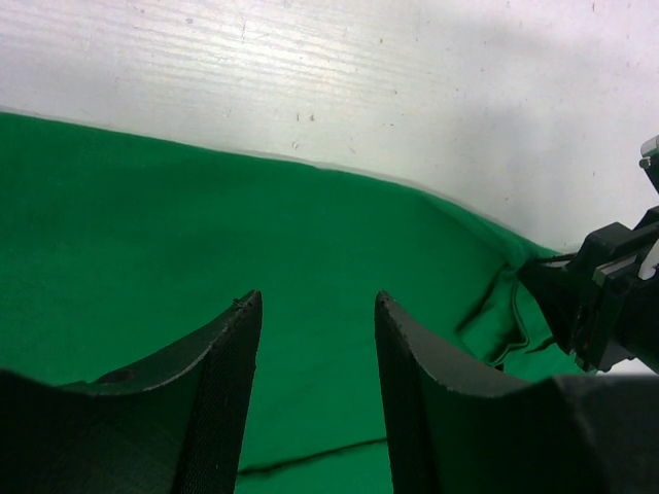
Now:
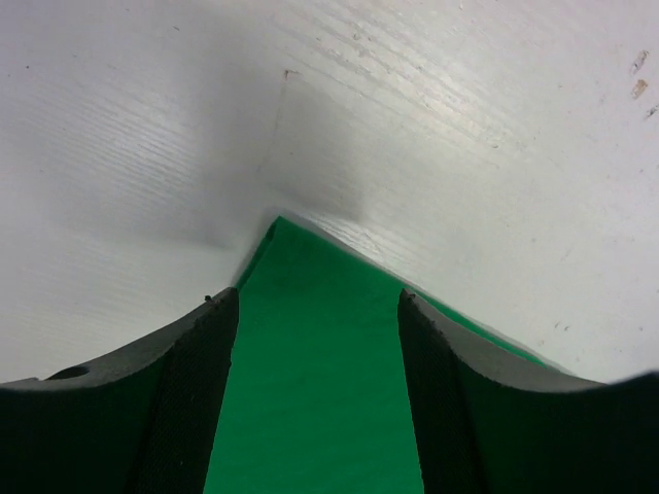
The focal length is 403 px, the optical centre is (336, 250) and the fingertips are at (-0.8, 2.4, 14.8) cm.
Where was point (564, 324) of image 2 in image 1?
[307, 113]
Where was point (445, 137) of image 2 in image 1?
out of view
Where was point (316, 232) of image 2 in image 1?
out of view
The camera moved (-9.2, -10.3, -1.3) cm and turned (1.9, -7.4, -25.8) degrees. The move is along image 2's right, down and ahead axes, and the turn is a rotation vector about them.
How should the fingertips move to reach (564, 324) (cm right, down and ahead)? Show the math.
Same point in image 1: (307, 113)
Lens distortion: small
Corrected for the turn = (307, 113) rotated by (-1.9, 7.4, 25.8) degrees = (417, 139)
Parallax in y = 139 - 324 = -185 px
Pixels from centre = 139 - 250 = -111 px
Depth = (focal length × move down - pixels from centre × move ahead) / parallax = (403 × (-10.3) - (-111) × (-1.3)) / (-185) = (-4150.9 - 144.3) / (-185) = -4295.2 / (-185) = 23.2 cm
Right of the camera ≈ 13.3 cm
Down from the camera ≈ 4.3 cm
Offset = (right, down, depth) - fingertips = (13.3, 4.3, 23.2) - (-0.8, 2.4, 14.8) = (14.1, 1.9, 8.4) cm
Would the fingertips close on that exact spot? no
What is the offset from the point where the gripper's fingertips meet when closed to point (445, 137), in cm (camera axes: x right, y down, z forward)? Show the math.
Same point in image 1: out of view, so can't triangulate
Depth by eye ≈ 15.9 cm
Right of the camera = (x - centre x) × depth / focal length = (445 - 336) × 15.9 / 403 = 4.3 cm
Down from the camera = (y - centre y) × depth / focal length = (137 - 250) × 15.9 / 403 = -4.5 cm
Offset = (right, down, depth) - fingertips = (4.3, -4.5, 15.9) - (-0.8, 2.4, 14.8) = (5.1, -6.9, 1.1) cm
Would the fingertips close on that exact spot? no
